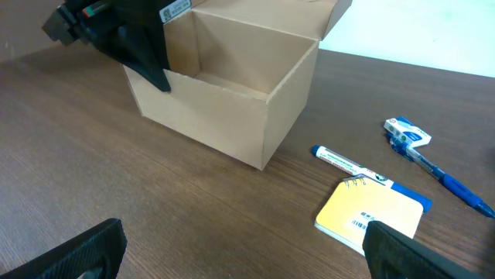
**Relative to where the box @ column 219, row 58 is, is the notepad farther from the lens or closer to it? Answer in JSON.**
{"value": "closer"}

**which direction does the notepad need to go to line up with the gripper, right or left as seen in the picture? Answer in JSON.**
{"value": "left"}

**As seen in the picture, which way should the gripper move horizontally to close the gap between itself and the box @ column 219, row 58? Answer in JSON.**
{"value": "left"}

**If the gripper has to get closer to the box @ column 219, row 58, which way should it move vertically in the image, down or up? Answer in JSON.**
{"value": "up"}

**Judging by the image, which way, down or up, should the box @ column 219, row 58 go to reach the notepad? Answer in JSON.**
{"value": "down"}

